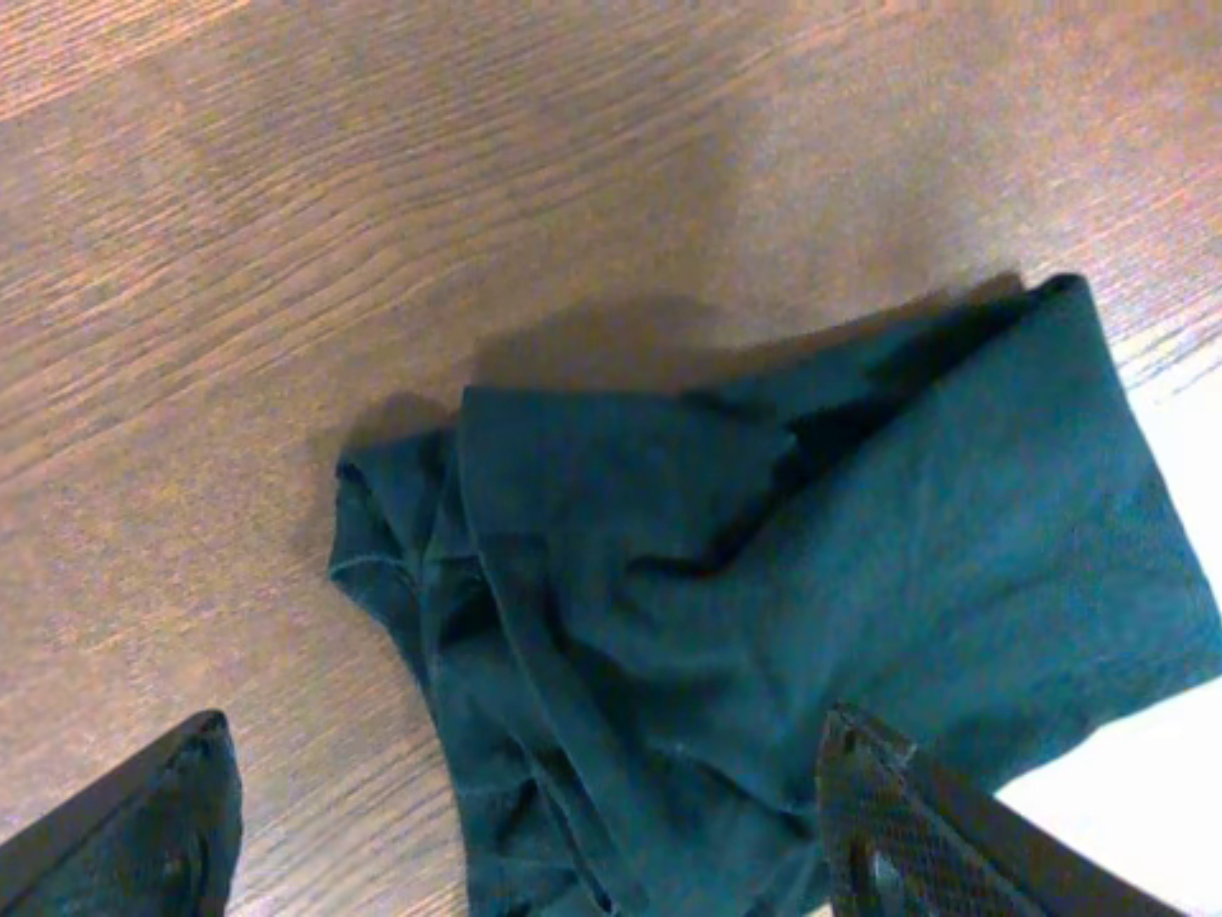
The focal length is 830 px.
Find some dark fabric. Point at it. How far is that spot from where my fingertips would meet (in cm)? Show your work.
Where the fingertips would meet: at (526, 753), depth ≈ 9.5 cm
Dark fabric: at (869, 531), depth ≈ 26.5 cm
Ahead = object depth − fingertip depth = 26.5 − 9.5 = 17.0 cm
Right of the fingertips ≈ 10.8 cm
Down from the fingertips ≈ -1.1 cm
Straight-line distance = √(ahead² + right² + down²) = √(17.0² + 10.8² + (-1.1)²) = 20.2 cm
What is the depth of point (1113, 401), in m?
0.29
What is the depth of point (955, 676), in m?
0.28
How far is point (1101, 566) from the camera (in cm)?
28.9
